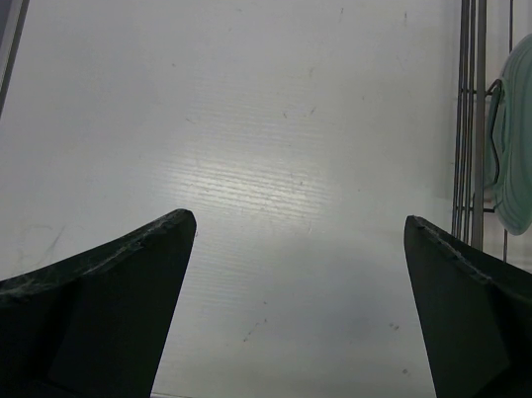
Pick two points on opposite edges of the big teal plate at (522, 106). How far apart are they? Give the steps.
Actual span ~ 13.9 cm
Edges: (511, 233), (526, 37)
Apparent span = sqrt((526 - 511)**2 + (233 - 37)**2) = 197 px
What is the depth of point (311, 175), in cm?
36.2
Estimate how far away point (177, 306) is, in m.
0.344
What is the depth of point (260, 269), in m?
0.350
